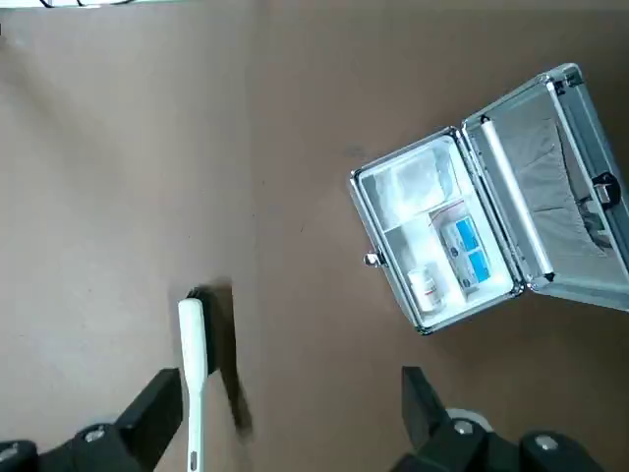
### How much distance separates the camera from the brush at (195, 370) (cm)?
59.6 centimetres

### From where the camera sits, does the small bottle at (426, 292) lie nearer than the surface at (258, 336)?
Yes

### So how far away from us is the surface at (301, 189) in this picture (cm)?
63.3 centimetres

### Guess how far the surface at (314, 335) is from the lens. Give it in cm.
64.8 centimetres

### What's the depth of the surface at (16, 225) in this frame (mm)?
648 millimetres

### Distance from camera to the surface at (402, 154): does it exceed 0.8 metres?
No

